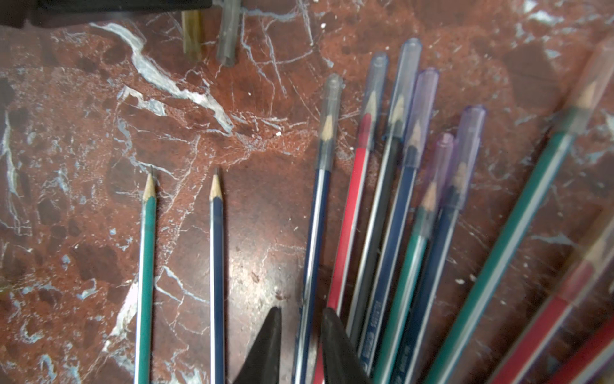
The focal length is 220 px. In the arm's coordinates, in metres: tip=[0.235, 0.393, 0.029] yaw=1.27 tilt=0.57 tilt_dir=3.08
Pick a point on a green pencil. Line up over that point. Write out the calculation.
Green pencil: pixel (461, 331)
Going straight down, the gripper lands at: (306, 304)
Error right in the image ~ 0.071 m
Error up in the image ~ -0.007 m
Image right, in the arm's axes = (cos(yaw), sin(yaw)) = (cos(1.27), sin(1.27)) = (0.296, 0.955)
Image up, in the arm's axes = (-sin(yaw), cos(yaw)) = (-0.955, 0.296)
Move = error right * image right + error up * image up = 0.071 * (0.296, 0.955) + (-0.007) * (-0.955, 0.296) = (0.028, 0.066) m
Target = tip + move = (0.235, 0.393) + (0.028, 0.066) = (0.263, 0.459) m
Distance to move = sqrt(0.028**2 + 0.066**2) = 0.072 m
Lined up before the move (within 0.02 m)? 0.072 >= 0.02, so no
